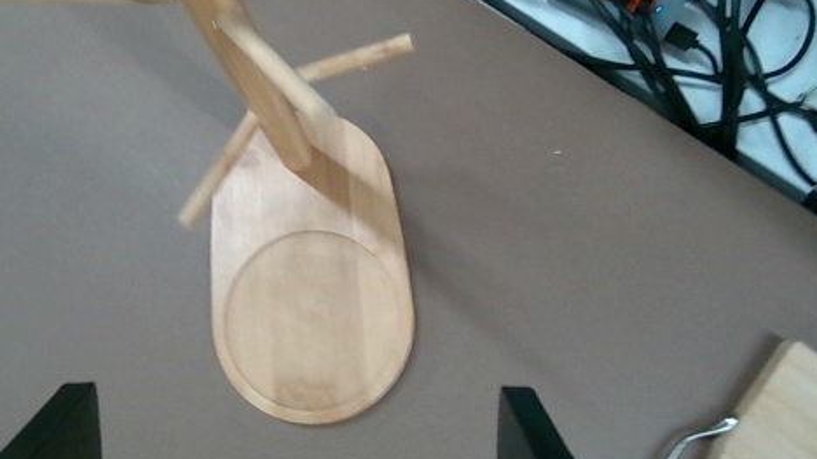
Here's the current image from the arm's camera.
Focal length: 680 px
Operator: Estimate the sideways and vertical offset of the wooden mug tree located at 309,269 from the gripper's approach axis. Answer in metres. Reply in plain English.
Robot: Aligning the claw with the wooden mug tree located at 309,269 in the tool frame takes 0.011 m left and 0.034 m down.
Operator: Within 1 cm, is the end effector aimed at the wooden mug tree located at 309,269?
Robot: no
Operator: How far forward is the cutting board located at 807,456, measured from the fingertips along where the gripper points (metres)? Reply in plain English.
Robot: Ignoring sideways offset, the cutting board located at 807,456 is ahead of the fingertips along the gripper's pointing direction by 0.223 m.
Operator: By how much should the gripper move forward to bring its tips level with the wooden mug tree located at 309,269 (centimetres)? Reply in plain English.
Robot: The forward offset of the wooden mug tree located at 309,269 from the gripper's fingertips along the gripper's pointing direction is 30.1 cm.
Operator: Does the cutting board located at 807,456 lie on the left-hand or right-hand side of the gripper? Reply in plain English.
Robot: In the photo, the cutting board located at 807,456 is found to the right of the gripper.
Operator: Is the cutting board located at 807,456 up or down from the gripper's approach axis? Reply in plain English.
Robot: To aim directly at the cutting board located at 807,456, the end effector must shift, in its own frame, down.
